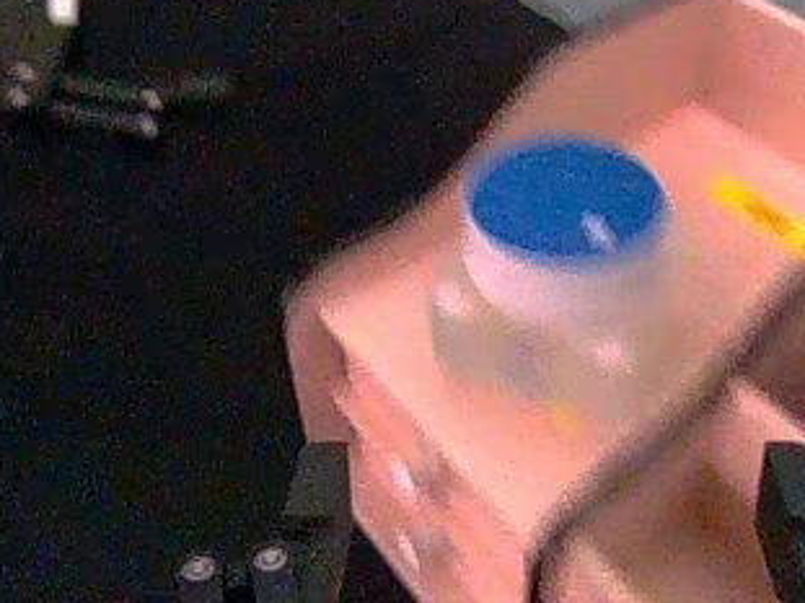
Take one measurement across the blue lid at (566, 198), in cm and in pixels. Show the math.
Actual size: about 5.0 cm
Endpoints: (472, 193), (666, 205)
Size in pixels = sqrt((666 - 472)^2 + (205 - 193)^2) = 194 px
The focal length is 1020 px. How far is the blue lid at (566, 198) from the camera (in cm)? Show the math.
Depth = focal length * actual size / size in pixels = 1020 * 5.0 / 194 = 26.3 cm
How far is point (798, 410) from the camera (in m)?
0.30
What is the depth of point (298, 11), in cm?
61.3
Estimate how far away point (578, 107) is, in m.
0.35
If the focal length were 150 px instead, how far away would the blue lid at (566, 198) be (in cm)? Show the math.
Depth = focal length * actual size / size in pixels = 150 * 5.0 / 194 = 3.9 cm
